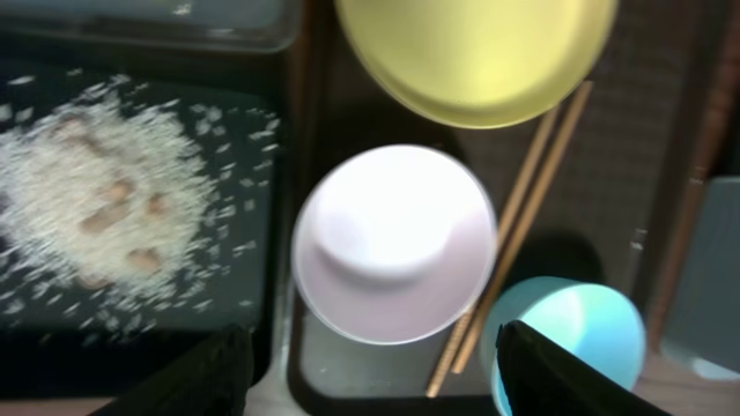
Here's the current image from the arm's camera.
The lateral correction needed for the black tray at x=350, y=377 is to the left.
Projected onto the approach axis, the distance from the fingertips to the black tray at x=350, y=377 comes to 0.124 meters.
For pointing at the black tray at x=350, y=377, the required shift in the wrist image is down.
